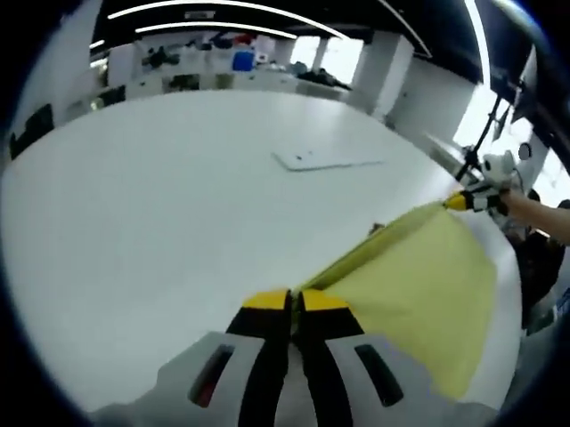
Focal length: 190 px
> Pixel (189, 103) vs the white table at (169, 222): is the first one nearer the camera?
No.
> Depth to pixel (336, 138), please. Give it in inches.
Looks like 15.8 in.
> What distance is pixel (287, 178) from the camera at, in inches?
Maybe 9.2 in.
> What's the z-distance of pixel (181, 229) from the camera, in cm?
Around 14.2 cm.
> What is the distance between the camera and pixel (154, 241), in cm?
The depth is 12.5 cm.
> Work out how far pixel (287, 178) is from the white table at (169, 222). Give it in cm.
Just about 14.6 cm.
